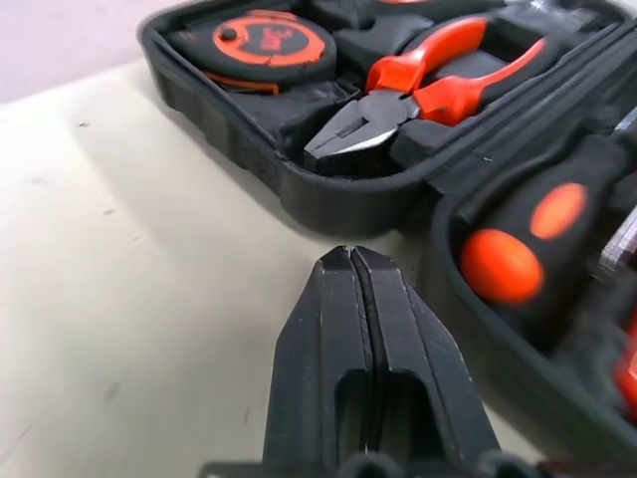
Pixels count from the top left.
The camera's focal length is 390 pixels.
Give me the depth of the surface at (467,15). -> 20.2 cm
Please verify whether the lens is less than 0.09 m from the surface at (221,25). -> No
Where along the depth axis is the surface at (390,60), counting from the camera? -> 15.5 cm
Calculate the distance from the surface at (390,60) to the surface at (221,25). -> 7.3 cm
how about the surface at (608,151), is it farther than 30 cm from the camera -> No
